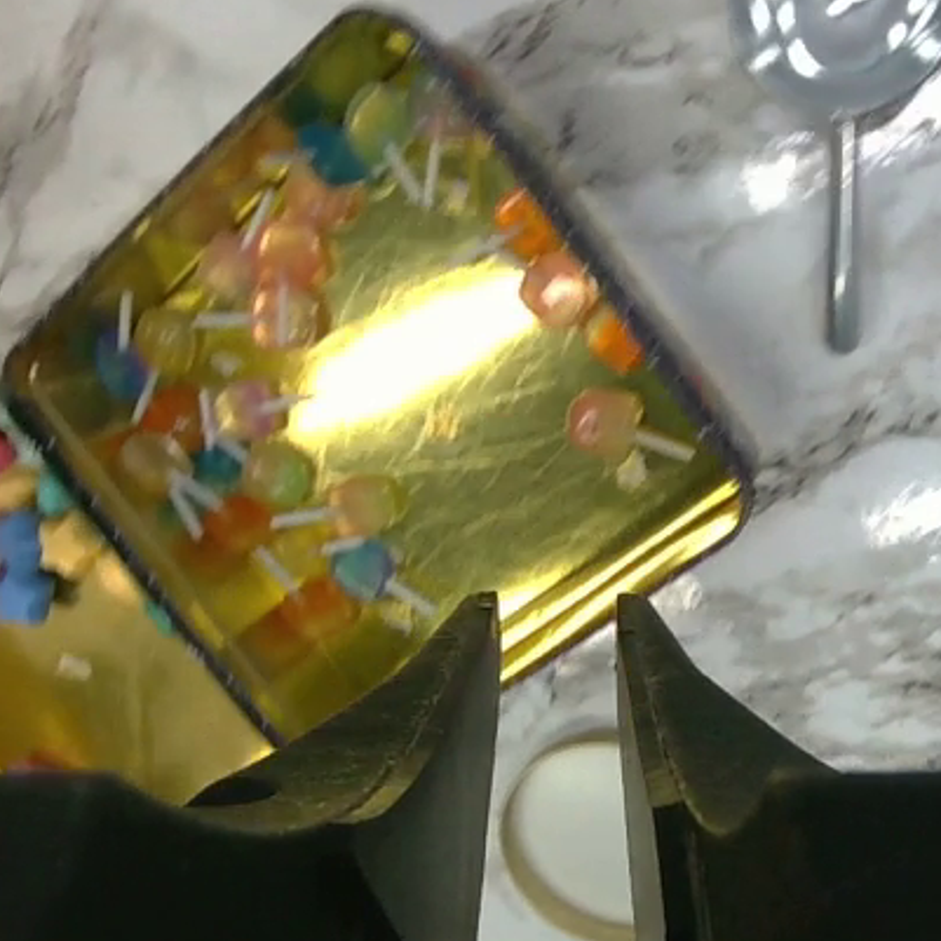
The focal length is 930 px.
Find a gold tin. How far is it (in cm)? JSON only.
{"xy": [435, 383], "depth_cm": 30.7}
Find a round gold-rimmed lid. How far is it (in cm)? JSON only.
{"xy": [566, 806], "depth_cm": 34.1}
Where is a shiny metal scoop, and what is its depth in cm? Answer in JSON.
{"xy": [848, 12], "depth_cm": 25.7}
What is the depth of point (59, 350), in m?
0.29
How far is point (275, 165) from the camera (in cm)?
27.8
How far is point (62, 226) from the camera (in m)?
0.32
